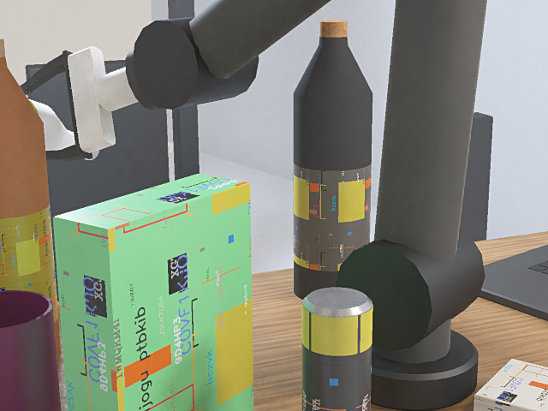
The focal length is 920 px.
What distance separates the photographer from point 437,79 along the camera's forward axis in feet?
2.413

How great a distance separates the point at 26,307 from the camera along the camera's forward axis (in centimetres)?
79.0

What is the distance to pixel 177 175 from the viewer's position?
2690 mm

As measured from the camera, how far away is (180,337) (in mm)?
704

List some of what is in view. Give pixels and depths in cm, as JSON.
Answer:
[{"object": "bottle", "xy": [330, 161], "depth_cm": 99.5}]

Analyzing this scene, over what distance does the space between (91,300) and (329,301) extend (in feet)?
0.569

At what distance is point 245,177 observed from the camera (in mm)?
4821

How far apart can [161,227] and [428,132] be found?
0.235m

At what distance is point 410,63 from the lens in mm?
740

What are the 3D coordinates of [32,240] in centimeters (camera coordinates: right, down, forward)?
(-22.3, 3.2, 84.8)

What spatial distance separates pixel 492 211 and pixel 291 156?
1.326m

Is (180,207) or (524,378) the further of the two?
(524,378)

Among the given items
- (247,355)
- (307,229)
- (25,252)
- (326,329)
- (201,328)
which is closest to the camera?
(326,329)

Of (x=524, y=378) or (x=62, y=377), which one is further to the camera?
(x=62, y=377)

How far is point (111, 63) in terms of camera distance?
8.300 feet

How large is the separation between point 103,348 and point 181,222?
10.8 centimetres

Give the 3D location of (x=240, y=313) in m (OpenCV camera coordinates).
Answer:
(-0.028, 0.090, 0.763)

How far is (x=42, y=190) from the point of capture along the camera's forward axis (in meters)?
0.853
